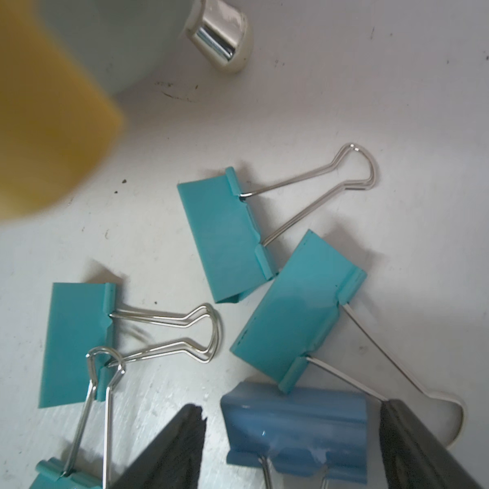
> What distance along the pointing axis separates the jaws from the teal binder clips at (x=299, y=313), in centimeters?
1.5 centimeters
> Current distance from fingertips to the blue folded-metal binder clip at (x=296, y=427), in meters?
0.008 meters
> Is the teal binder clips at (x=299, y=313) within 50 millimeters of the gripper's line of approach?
yes
